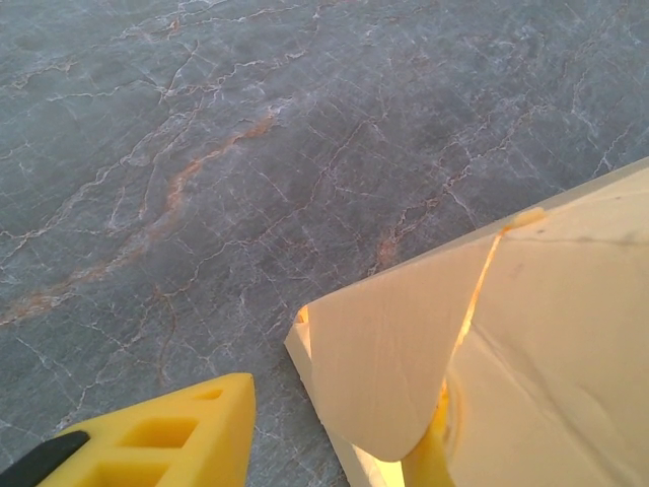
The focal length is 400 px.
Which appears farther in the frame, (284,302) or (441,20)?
(441,20)

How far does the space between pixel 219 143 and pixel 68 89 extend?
83mm

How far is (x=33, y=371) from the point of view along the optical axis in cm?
15.7

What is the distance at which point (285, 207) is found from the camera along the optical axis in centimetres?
21.2

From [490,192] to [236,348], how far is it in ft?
0.591

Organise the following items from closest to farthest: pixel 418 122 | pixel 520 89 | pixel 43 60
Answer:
pixel 43 60, pixel 418 122, pixel 520 89

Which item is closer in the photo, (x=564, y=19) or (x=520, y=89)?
(x=520, y=89)

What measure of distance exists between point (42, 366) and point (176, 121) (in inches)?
5.29

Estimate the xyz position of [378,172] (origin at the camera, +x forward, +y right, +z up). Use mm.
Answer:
(236, 35, 42)

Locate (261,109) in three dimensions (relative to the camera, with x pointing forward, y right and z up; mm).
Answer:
(234, -34, 79)

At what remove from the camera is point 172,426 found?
72 millimetres

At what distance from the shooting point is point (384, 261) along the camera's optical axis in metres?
0.213

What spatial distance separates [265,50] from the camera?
0.252m

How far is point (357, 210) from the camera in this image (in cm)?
22.2

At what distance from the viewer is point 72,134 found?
7.86 inches

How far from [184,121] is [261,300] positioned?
0.358 feet

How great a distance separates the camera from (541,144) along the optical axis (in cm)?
27.9

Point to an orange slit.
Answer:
[466, 325]
